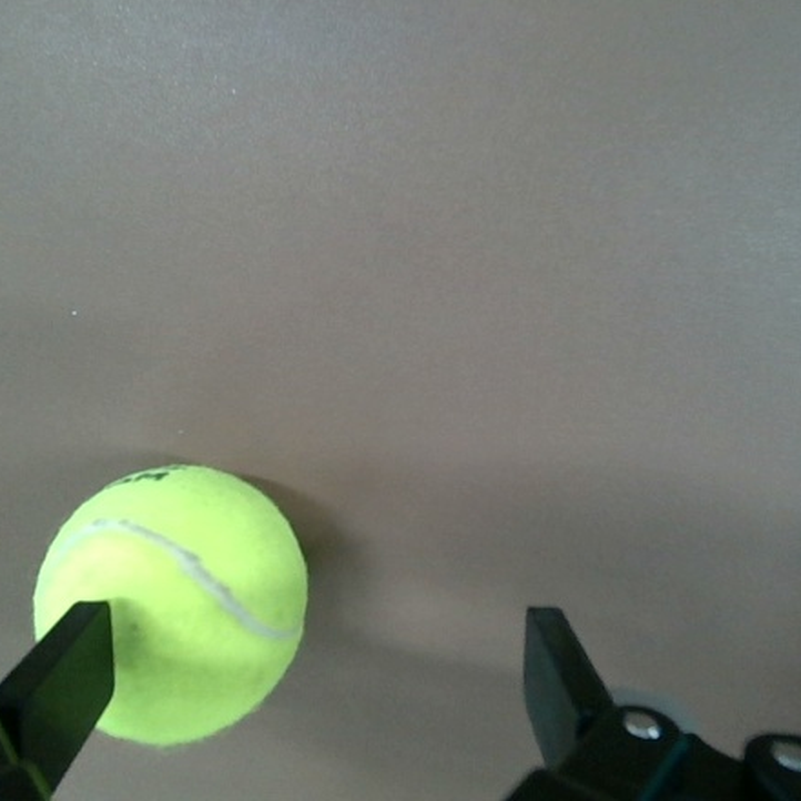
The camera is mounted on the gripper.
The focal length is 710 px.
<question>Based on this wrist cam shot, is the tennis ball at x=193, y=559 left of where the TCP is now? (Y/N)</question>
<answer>Y</answer>
